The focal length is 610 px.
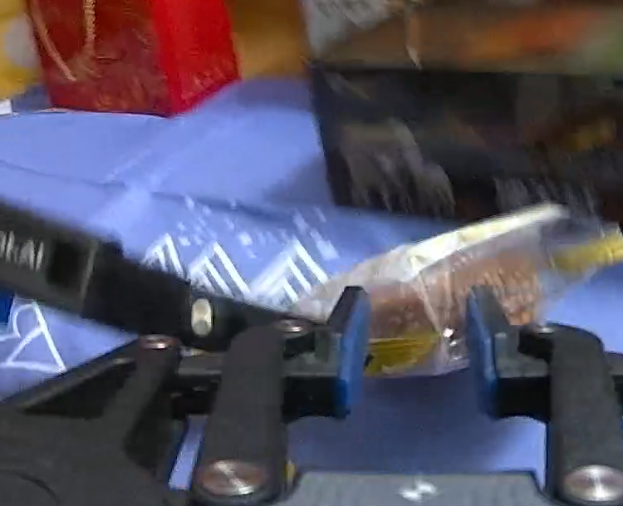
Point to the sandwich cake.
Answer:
[456,286]

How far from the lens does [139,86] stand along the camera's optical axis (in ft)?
1.713

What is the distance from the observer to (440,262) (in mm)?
139

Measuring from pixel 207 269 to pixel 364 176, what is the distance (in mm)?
92

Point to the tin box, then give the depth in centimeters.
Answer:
(514, 136), 24.9 centimeters

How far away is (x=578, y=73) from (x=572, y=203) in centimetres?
6.0

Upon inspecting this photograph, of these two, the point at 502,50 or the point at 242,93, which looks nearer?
the point at 502,50

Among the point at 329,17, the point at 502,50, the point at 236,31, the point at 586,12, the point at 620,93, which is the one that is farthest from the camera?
the point at 236,31

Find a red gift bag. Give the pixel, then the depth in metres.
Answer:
(132,3), 0.471 metres

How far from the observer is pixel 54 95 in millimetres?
592

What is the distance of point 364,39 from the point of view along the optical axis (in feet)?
1.043

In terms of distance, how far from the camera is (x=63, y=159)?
0.467 m

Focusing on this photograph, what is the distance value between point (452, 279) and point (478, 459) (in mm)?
78

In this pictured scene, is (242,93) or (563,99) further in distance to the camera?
(242,93)

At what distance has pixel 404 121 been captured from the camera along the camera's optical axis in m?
0.277

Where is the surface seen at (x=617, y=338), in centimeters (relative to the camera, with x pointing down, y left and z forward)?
(3.4, -10.9, 20.3)

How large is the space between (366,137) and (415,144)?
0.088 feet

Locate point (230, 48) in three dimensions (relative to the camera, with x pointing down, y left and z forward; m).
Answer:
(-0.187, 0.079, 0.551)

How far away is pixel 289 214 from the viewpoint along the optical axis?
325 mm

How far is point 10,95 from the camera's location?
0.631 metres
